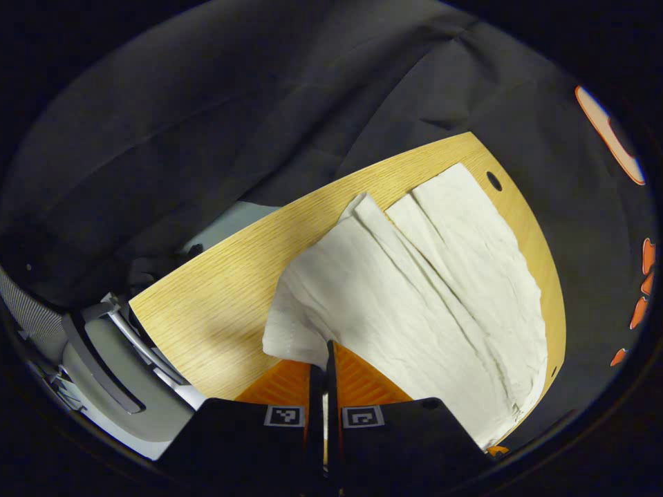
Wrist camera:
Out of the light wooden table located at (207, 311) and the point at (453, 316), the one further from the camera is the point at (453, 316).
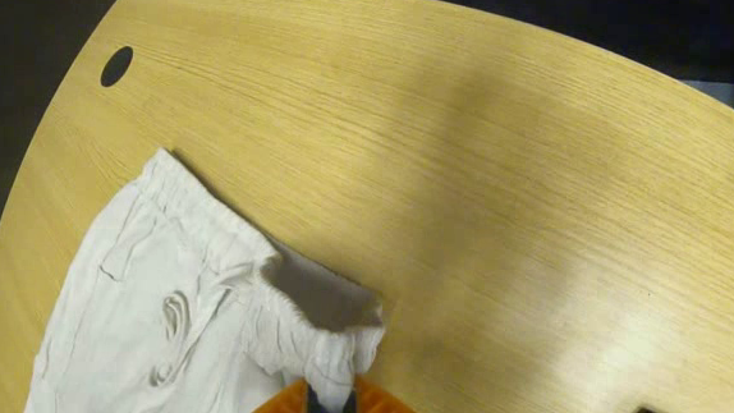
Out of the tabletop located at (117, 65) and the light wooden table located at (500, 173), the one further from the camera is the tabletop.
